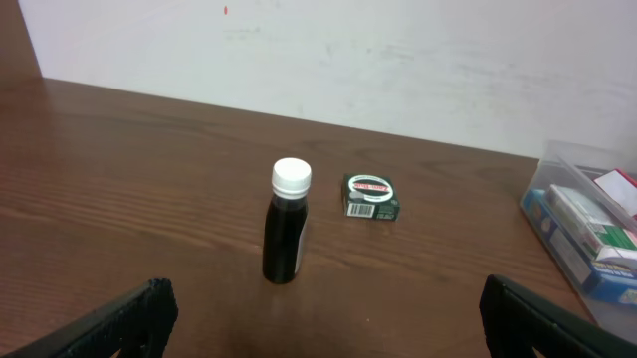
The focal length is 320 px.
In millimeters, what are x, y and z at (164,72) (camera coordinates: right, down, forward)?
(-290, -200, 595)

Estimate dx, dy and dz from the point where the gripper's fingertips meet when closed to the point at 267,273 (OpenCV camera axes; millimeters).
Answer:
(-48, 51, 195)

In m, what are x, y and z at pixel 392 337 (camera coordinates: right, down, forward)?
(0.059, 0.130, 0.265)

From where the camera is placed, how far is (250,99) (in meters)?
0.608

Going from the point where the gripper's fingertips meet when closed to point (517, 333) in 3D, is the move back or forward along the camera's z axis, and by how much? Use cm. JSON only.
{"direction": "back", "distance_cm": 1.7}

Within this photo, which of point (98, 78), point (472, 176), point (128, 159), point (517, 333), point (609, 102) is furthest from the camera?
point (98, 78)

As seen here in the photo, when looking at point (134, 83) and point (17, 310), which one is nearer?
point (17, 310)

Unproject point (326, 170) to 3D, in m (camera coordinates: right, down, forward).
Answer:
(0.008, -0.013, 0.472)

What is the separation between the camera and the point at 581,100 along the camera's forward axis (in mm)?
557

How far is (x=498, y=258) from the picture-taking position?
36.6 cm

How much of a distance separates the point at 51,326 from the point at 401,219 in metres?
0.345

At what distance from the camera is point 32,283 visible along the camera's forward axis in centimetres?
25.9

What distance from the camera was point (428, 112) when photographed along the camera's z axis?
1.940 ft

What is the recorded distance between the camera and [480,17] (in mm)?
506

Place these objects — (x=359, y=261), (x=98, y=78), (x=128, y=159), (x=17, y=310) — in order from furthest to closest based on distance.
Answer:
(x=98, y=78) > (x=128, y=159) > (x=359, y=261) > (x=17, y=310)

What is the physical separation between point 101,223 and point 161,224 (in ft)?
0.188

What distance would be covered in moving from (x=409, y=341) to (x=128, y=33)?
644 mm

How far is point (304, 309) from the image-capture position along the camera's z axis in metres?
0.275

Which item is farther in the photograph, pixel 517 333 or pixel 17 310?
pixel 17 310

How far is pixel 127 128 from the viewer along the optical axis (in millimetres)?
495

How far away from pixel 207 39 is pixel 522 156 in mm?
622

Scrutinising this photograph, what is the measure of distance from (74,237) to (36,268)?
0.129 ft

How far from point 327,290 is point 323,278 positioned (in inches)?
0.53

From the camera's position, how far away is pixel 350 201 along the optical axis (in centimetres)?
37.9

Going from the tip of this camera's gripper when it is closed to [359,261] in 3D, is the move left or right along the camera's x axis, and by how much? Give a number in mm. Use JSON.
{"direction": "right", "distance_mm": 40}

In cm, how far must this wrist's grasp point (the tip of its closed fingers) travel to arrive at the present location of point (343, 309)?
20.3

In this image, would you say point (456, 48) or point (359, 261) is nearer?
point (359, 261)
